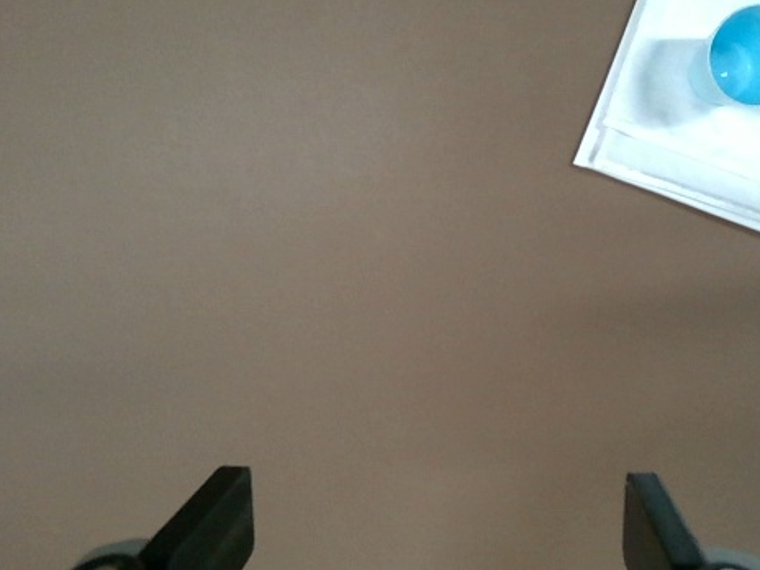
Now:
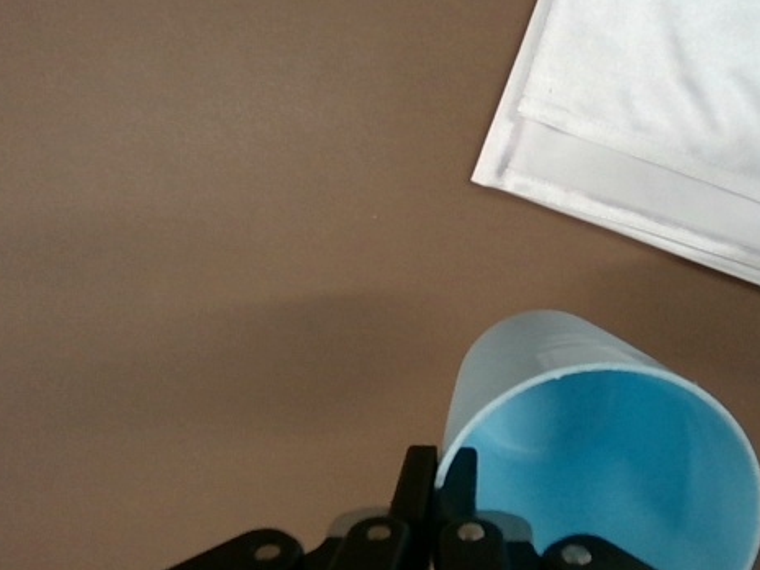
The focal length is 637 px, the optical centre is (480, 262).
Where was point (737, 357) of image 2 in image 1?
[731, 271]
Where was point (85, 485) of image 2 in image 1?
[330, 352]
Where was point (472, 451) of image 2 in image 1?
on the gripper
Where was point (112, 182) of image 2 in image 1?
[361, 165]
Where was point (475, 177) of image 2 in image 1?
[576, 161]
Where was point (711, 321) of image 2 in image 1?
[715, 249]
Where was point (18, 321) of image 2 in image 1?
[298, 248]
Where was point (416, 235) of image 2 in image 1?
[540, 196]
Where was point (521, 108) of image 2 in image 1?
[604, 122]
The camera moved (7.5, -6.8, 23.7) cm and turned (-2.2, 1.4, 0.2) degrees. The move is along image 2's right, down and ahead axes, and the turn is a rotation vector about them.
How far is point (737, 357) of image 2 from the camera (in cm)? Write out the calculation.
Same point in image 1: (731, 271)
Lens distortion: small
With the camera's turn undone = (731, 271) rotated by (2.2, -1.4, -0.2) degrees = (713, 246)
Parallax in y = 246 − 357 = -111 px
Pixels from centre = 246 − 262 = -16 px
Depth = (focal length × move down − pixels from centre × move ahead) / parallax = (637 × (-6.8) − (-16) × 23.7) / (-111) = (-4331.6 − (-379.2)) / (-111) = -3952.4 / (-111) = 35.6 cm
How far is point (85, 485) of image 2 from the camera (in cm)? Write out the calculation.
Same point in image 1: (330, 352)
Lens distortion: small
With the camera's turn undone = (330, 352) rotated by (2.2, -1.4, -0.2) degrees = (314, 328)
Parallax in x = 314 − 85 = 229 px
Pixels from centre = 314 − 480 = -166 px
Depth = (focal length × move right − pixels from centre × move ahead) / parallax = (637 × 7.5 − (-166) × 23.7) / 229 = (4777.5 − (-3934.2)) / 229 = 8711.7 / 229 = 38.0 cm
